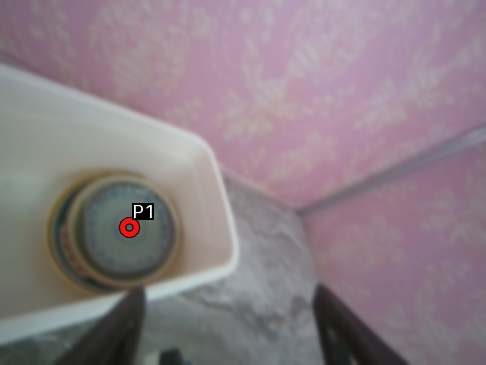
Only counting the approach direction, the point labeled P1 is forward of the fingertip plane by 0.216 metres.
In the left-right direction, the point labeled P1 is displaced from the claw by 0.166 metres left.
